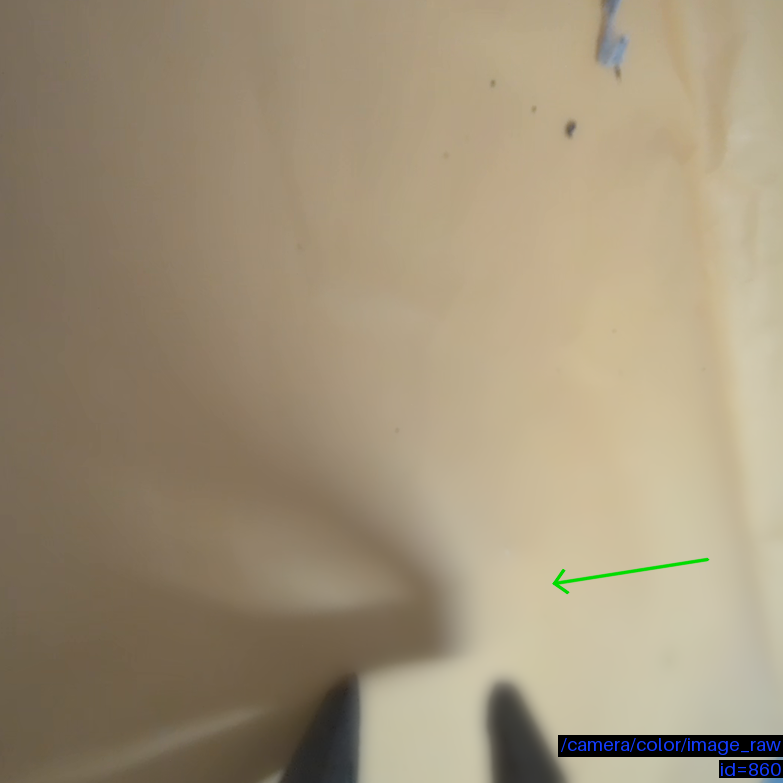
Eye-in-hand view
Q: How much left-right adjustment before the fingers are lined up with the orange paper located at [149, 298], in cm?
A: 3.2 cm left.
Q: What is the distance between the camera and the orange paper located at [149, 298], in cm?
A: 6.4 cm.
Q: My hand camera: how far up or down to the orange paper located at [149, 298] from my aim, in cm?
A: 7.3 cm up.
